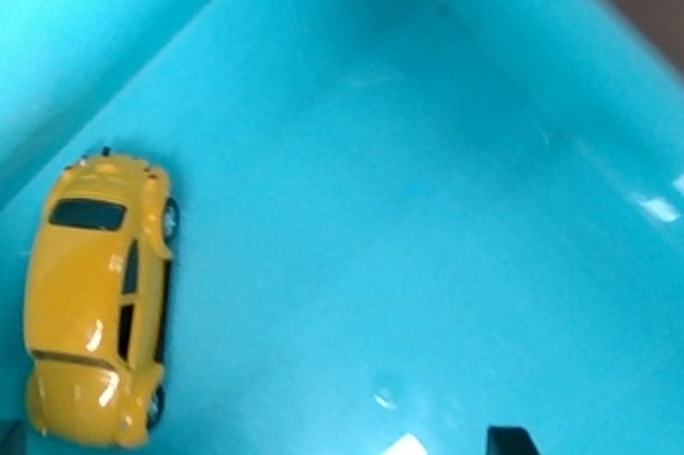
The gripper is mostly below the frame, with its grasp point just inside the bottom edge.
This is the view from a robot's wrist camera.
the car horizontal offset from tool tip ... 2.5 in to the left.
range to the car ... 10.4 in.
